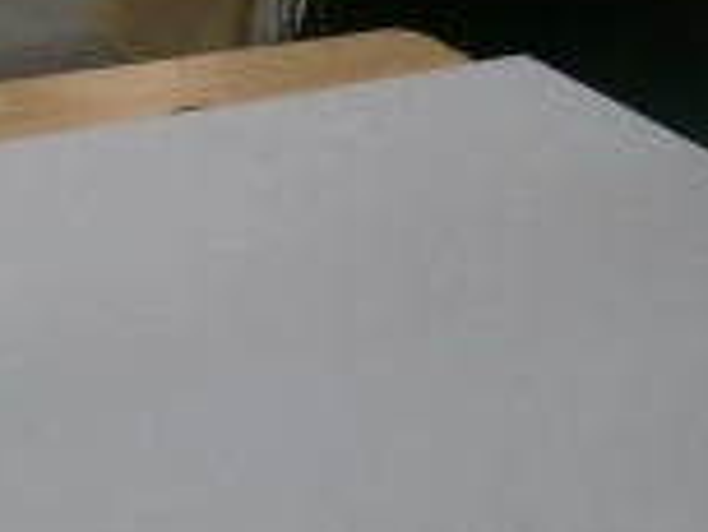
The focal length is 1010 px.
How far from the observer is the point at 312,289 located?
1.351ft

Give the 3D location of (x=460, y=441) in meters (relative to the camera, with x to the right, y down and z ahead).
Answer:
(0.036, 0.061, 0.350)

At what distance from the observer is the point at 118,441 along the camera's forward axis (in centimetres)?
31.1

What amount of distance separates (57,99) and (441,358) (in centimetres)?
29.1

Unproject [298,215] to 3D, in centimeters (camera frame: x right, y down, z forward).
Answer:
(-2.6, -2.2, 46.3)

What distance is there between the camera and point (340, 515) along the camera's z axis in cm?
30.5

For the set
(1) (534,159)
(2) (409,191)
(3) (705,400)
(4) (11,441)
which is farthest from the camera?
(1) (534,159)

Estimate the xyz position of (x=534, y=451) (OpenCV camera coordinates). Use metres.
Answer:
(0.062, 0.065, 0.354)

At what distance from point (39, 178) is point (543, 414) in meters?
0.238

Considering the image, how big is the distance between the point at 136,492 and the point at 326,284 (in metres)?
0.147

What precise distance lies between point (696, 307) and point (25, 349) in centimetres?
29.6

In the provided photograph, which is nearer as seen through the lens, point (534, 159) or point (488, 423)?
point (488, 423)

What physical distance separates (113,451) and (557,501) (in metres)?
0.146

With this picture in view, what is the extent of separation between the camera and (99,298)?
0.374 m

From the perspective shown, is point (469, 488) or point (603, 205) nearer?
point (469, 488)

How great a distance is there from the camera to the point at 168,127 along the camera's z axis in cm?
51.1

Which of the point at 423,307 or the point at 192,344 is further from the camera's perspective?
the point at 423,307

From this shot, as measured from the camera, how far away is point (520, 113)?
0.620 meters

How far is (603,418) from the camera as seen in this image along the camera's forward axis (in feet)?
1.246

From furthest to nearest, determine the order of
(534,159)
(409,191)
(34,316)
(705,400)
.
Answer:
(534,159), (409,191), (705,400), (34,316)

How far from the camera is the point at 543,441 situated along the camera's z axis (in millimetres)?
361

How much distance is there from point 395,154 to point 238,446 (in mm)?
252

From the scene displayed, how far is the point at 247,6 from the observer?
2000mm
